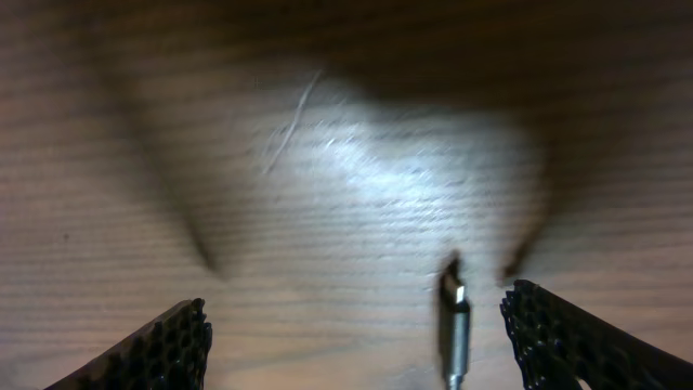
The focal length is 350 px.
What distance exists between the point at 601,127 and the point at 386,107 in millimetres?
41

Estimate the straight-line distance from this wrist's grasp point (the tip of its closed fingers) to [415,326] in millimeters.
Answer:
34

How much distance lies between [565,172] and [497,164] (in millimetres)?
15

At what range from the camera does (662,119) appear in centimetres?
6.4

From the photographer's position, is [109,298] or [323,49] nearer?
[323,49]

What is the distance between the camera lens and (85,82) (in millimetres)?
67

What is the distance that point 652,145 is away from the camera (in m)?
0.07

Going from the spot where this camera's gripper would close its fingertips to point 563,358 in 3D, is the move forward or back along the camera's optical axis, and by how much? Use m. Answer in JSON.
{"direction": "back", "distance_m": 0.024}

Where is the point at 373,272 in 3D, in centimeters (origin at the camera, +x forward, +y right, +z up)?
(10.0, 0.8, -2.2)

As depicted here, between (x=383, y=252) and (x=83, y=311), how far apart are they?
4.46 inches

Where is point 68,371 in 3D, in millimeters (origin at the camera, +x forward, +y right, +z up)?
(164, -130, -84)

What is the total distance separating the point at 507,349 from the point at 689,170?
0.258 feet

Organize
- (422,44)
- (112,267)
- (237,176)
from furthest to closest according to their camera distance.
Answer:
1. (112,267)
2. (237,176)
3. (422,44)

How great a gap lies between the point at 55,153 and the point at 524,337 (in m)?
0.12

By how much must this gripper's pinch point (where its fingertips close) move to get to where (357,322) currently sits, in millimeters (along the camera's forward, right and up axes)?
(23, 5, -8)

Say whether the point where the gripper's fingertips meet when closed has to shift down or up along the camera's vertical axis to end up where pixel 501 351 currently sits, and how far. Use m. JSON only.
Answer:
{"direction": "down", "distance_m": 0.020}

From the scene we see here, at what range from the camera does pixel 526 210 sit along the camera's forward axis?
0.08m

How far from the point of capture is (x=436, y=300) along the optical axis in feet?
0.34

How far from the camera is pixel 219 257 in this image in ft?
0.33

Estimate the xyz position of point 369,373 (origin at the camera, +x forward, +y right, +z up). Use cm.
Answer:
(14.1, 1.1, -7.3)

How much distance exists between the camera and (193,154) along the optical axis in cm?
7.7

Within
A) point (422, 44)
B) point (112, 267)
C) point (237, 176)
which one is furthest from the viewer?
point (112, 267)

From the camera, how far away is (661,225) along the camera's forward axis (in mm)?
81

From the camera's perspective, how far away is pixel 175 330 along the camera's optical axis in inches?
3.26

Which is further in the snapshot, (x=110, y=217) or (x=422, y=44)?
(x=110, y=217)

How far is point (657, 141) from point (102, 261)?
0.14 m

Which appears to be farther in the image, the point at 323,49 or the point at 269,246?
the point at 269,246
